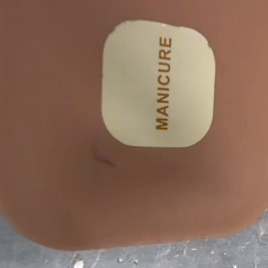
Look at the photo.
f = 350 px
**Question:** How far is the closed brown case at pixel x=131, y=103 from me, looking through this camera? Reply in plain English.
**Answer:** Estimated at 123 millimeters.

**Question:** please estimate depth for the spot at pixel x=24, y=178
Reply in plain English.
**Answer:** It's roughly 119 millimeters from the lens.

**Question:** How far away does the spot at pixel x=93, y=130 sit from the point where this was shot? Reply in plain English.
**Answer:** 121 millimeters or so.

**Question:** Give the depth of the spot at pixel x=119, y=89 relative to the camera. Reply in plain English.
**Answer:** The camera is 122 millimeters from the spot at pixel x=119, y=89.

**Question:** In this image, is the spot at pixel x=243, y=34 over 200 millimeters away from the camera? (Y/N)
**Answer:** N

**Question:** Looking at this photo, what's the depth of the spot at pixel x=47, y=31? Reply in plain English.
**Answer:** It's roughly 117 millimeters from the lens.

**Question:** What depth would a depth sensor at the camera report for the spot at pixel x=235, y=31? Reply in plain English.
**Answer:** About 128 millimeters.

**Question:** The spot at pixel x=245, y=31 is less than 200 millimeters from camera, true? (Y/N)
**Answer:** Y

